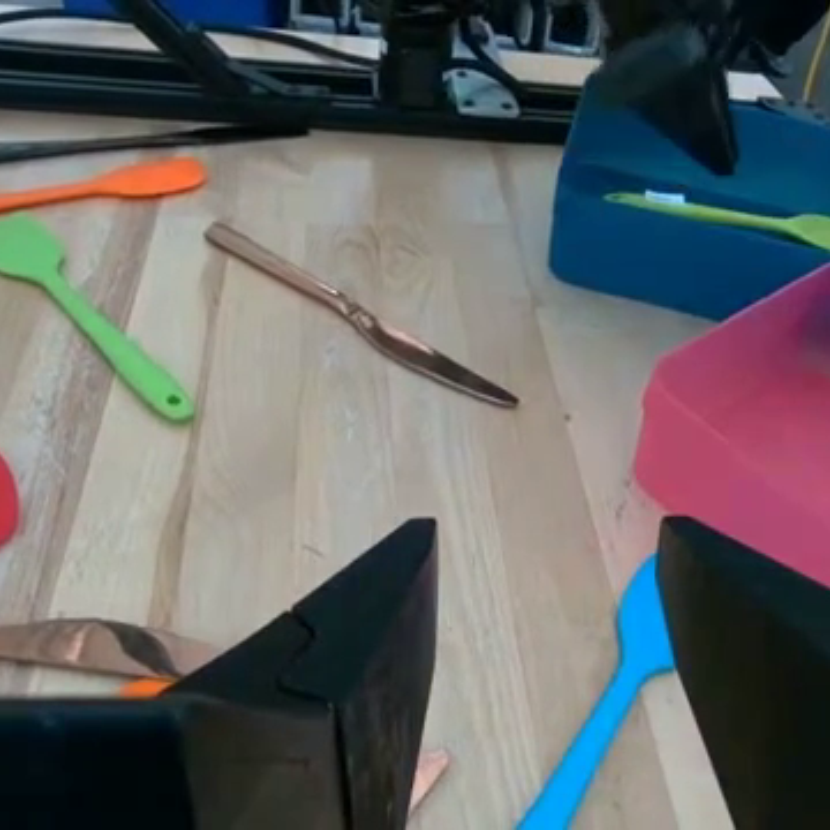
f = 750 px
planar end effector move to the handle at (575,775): right: 27mm / down: 165mm
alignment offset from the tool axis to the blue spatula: right: 62mm / down: 148mm
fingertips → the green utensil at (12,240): 448mm
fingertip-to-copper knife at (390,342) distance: 326mm
